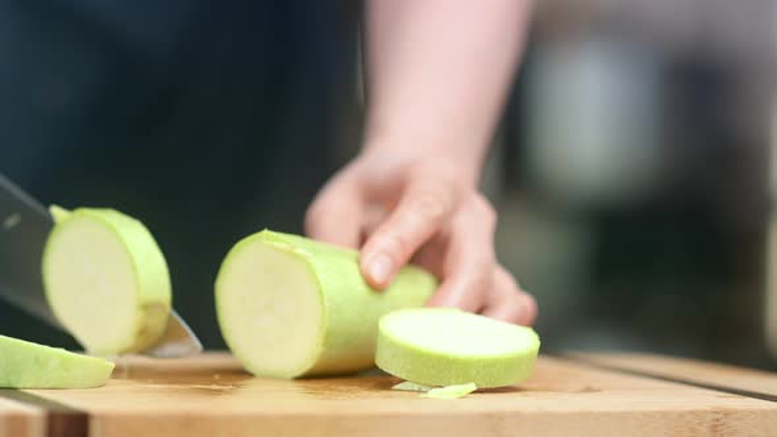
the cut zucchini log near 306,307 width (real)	6.3 centimeters
